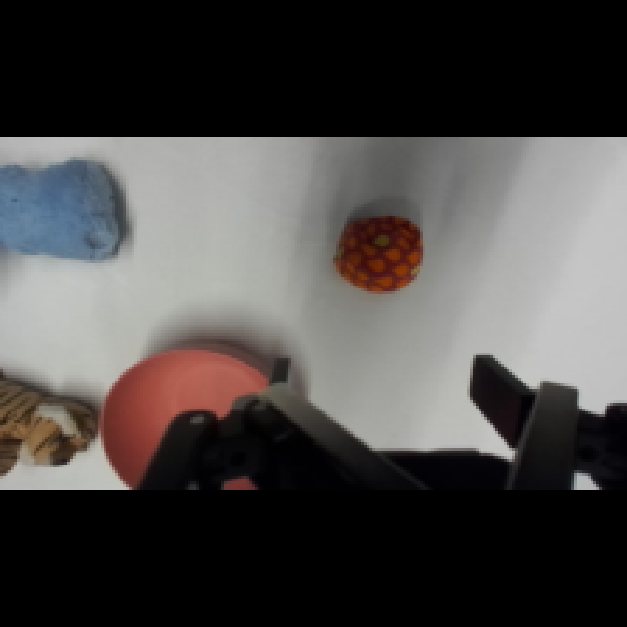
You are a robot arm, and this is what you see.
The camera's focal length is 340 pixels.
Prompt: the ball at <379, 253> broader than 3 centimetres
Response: Yes

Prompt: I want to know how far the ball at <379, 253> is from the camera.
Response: It's about 9.9 inches away.

